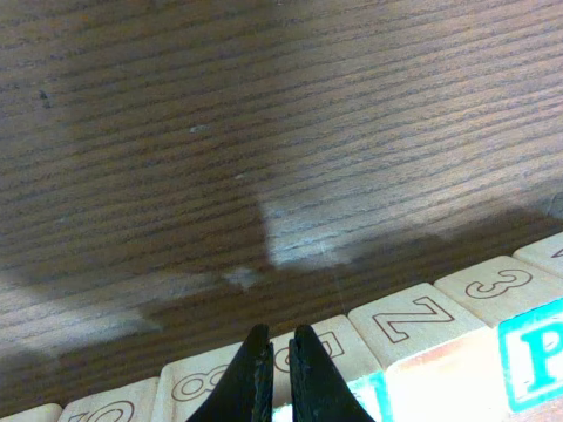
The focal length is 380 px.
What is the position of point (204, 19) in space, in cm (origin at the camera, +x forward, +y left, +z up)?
(9.9, 2.0, 5.0)

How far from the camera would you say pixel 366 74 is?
10.9cm

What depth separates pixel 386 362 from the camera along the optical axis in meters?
0.095

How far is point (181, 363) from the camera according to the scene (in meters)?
0.115

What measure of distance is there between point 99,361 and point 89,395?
0.012 meters

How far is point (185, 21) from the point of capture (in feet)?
0.322

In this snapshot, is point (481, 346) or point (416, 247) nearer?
point (481, 346)

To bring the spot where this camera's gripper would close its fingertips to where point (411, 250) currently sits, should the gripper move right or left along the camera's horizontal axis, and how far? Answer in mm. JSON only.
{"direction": "right", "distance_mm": 43}

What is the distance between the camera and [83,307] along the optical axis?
4.28 inches

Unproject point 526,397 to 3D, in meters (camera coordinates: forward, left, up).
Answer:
(0.104, -0.067, -0.051)

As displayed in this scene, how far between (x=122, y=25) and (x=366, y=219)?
0.282 ft

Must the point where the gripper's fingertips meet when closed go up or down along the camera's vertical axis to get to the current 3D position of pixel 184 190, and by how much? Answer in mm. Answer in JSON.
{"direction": "up", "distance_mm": 40}

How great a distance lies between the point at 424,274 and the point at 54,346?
115mm

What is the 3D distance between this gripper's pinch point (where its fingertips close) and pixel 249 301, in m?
0.024

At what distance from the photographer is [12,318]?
0.347 ft

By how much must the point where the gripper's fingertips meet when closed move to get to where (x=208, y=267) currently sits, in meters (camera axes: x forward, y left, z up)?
(0.017, 0.020, 0.017)

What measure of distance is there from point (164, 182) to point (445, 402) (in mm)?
95

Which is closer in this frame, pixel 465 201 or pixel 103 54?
pixel 103 54

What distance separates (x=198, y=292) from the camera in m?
0.113

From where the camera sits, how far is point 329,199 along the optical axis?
0.114m

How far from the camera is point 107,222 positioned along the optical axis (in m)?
0.105

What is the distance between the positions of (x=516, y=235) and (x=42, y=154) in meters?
0.147

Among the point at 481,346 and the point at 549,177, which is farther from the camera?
the point at 549,177

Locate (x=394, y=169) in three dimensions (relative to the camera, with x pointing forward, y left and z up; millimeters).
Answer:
(116, -34, 13)

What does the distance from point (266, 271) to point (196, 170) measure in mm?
37
